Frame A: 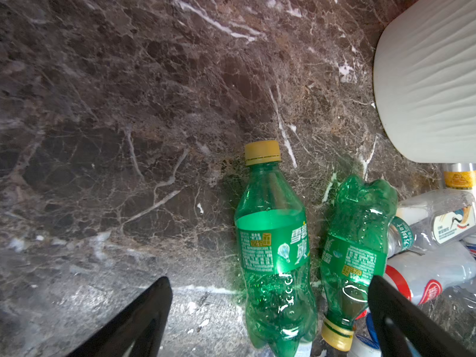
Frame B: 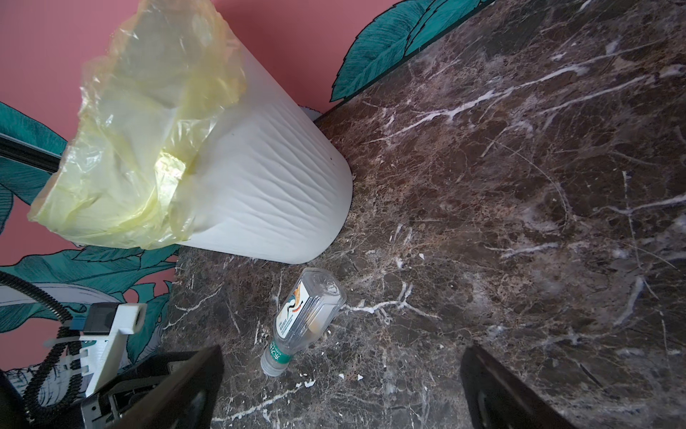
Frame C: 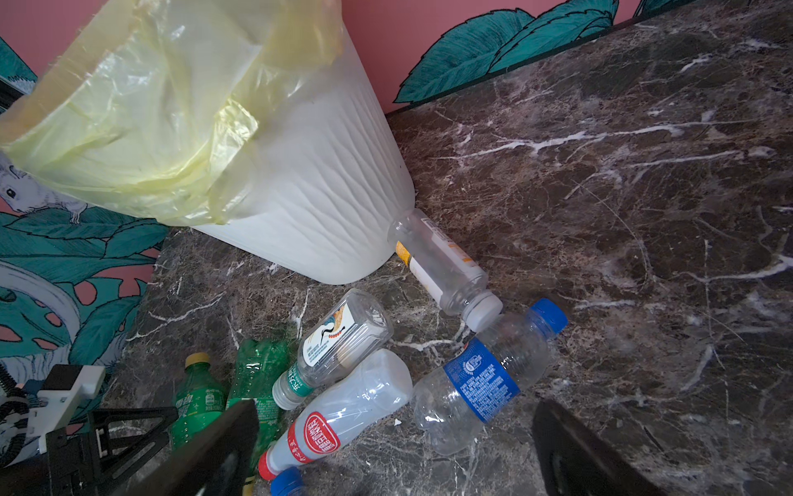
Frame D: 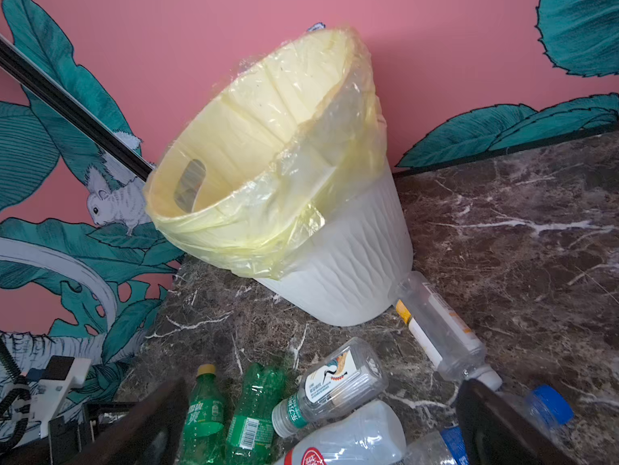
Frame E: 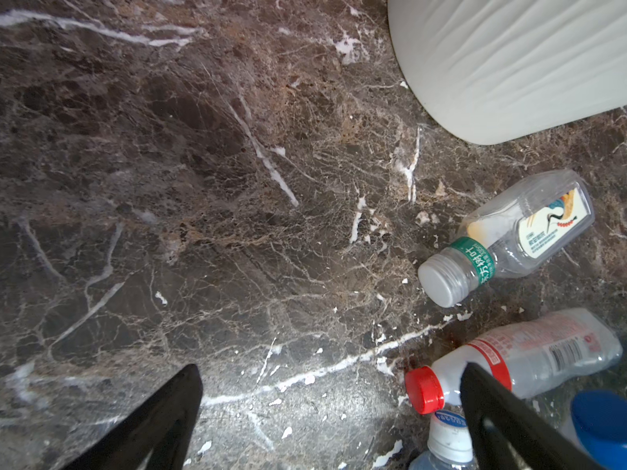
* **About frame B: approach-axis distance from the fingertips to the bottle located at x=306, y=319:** 161 mm
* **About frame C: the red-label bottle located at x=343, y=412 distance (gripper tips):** 206 mm
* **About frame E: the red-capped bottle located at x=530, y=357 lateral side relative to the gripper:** Right
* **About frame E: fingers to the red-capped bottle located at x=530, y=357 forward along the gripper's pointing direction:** 92 mm
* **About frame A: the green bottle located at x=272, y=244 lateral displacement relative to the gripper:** Right 5 mm
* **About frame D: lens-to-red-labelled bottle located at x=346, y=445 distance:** 294 mm
